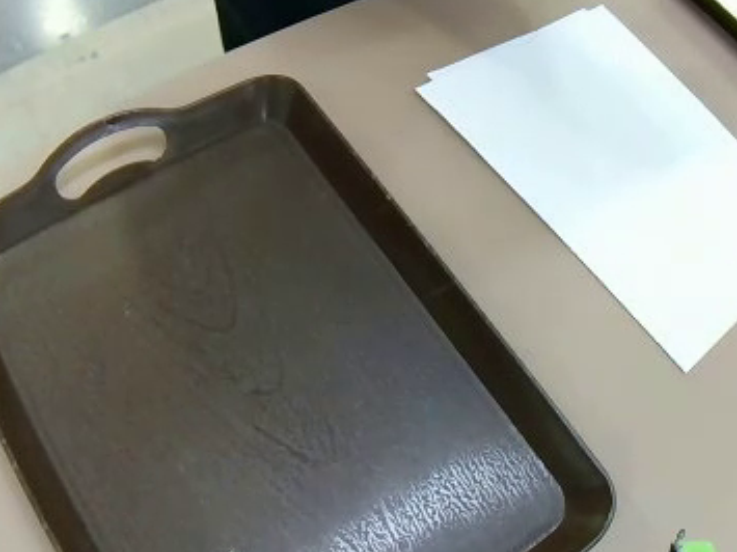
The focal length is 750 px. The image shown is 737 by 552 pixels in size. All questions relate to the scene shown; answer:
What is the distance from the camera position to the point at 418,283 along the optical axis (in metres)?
0.484

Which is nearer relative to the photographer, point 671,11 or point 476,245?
point 476,245

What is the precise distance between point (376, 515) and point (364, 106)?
30.5 cm

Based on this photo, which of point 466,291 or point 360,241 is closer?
point 466,291

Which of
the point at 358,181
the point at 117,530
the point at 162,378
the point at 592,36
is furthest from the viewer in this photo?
the point at 592,36

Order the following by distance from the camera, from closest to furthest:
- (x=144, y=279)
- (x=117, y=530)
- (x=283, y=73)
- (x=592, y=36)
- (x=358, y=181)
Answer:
1. (x=117, y=530)
2. (x=144, y=279)
3. (x=358, y=181)
4. (x=283, y=73)
5. (x=592, y=36)

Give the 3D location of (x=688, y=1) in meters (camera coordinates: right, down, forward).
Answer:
(0.321, -0.290, 0.690)

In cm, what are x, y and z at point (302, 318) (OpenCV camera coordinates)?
(-4.2, 2.6, 47.2)

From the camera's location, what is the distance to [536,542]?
1.378ft

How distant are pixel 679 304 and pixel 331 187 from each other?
265mm

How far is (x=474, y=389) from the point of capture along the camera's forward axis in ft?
1.514

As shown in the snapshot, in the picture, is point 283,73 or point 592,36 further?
point 592,36

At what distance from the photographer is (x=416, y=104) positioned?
0.572 metres

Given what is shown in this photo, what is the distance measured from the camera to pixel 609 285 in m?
0.516

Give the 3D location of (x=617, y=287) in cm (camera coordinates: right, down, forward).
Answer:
(17.7, 0.7, 51.5)

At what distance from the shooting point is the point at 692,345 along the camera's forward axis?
50.0 centimetres

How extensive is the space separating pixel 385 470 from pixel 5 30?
1809 millimetres

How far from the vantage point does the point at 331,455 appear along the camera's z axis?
433 mm

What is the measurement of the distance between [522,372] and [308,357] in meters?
0.131

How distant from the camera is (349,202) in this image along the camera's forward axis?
1.677 feet

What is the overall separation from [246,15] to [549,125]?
1.270 ft

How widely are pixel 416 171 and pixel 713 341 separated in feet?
0.821

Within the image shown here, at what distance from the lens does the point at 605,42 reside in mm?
637
